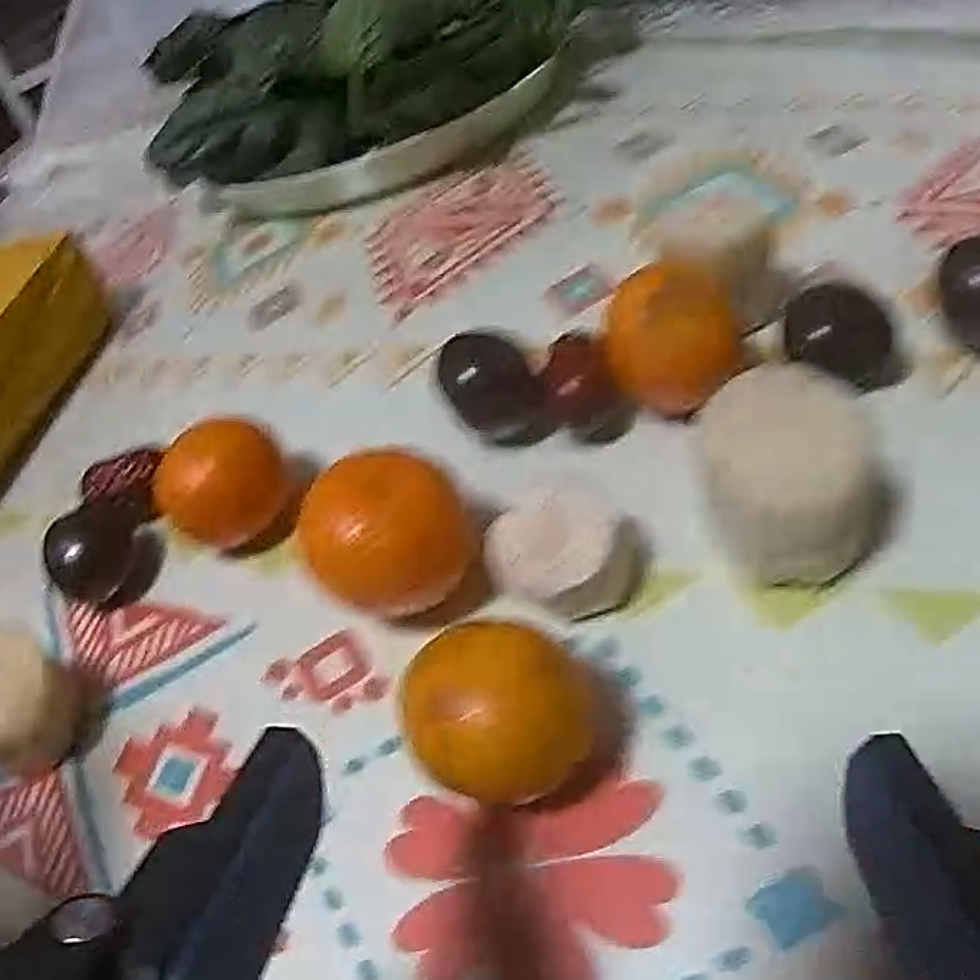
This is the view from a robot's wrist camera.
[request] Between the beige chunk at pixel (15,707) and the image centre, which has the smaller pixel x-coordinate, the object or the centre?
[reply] the object
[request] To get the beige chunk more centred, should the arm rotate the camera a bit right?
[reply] no
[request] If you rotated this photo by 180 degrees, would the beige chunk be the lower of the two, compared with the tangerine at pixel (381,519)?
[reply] no
